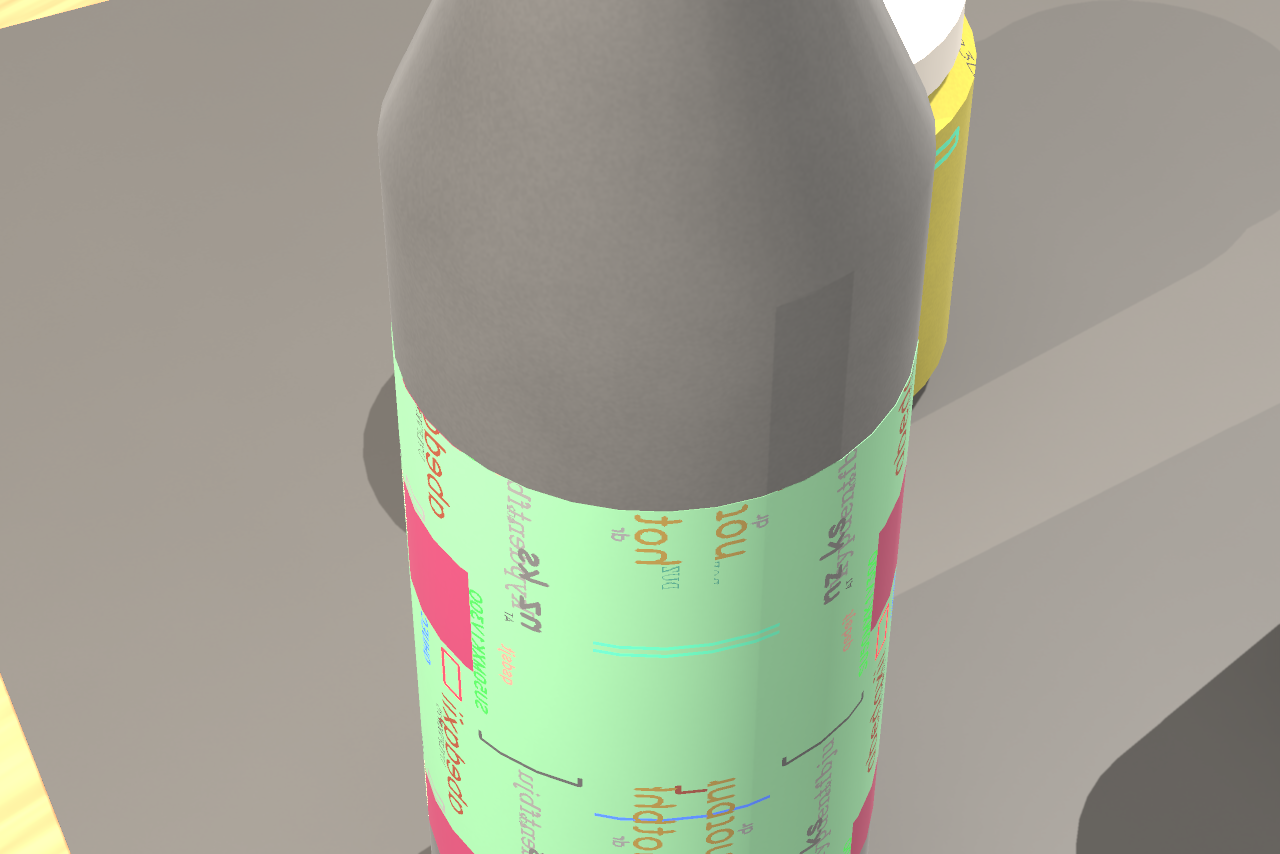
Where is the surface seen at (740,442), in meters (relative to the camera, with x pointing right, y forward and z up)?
(0.013, 0.408, -0.002)

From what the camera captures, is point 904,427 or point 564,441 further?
point 904,427

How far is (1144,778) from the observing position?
1.877 ft

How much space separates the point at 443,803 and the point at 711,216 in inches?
5.80

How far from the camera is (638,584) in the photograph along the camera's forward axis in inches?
16.79

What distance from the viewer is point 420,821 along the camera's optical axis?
0.565 m

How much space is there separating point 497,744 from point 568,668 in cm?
2.9

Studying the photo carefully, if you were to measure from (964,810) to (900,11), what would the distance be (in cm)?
15.0

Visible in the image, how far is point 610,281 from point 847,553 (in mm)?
72

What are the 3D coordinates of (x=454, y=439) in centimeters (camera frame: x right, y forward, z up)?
(-2.6, 42.3, -0.2)

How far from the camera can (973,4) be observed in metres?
0.734

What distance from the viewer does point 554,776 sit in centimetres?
46.3

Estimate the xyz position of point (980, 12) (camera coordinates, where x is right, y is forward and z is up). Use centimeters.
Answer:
(8.2, 73.2, 9.9)

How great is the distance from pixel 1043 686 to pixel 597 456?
20.2cm

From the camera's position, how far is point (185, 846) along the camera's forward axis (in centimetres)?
56.0

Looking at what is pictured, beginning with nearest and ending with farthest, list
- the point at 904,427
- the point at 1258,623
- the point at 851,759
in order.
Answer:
the point at 904,427, the point at 851,759, the point at 1258,623

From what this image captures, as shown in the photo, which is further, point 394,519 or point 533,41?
point 394,519

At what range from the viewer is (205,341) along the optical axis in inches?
25.69

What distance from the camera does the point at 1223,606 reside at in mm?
602

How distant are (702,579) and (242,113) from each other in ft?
1.018

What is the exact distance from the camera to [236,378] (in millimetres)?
645

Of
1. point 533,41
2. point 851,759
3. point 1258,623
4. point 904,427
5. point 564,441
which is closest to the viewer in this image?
point 533,41
